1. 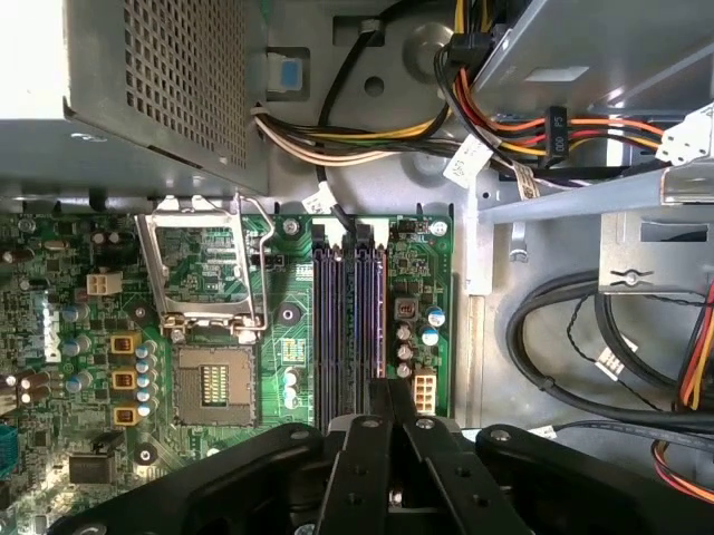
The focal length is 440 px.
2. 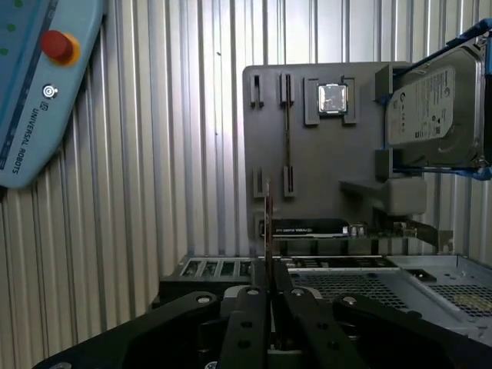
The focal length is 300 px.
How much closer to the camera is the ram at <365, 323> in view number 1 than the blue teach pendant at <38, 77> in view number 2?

4.9 inches

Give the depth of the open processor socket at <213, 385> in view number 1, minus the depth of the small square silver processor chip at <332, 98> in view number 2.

-5.1 inches

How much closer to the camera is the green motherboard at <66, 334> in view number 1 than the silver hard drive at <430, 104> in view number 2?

2.2 inches

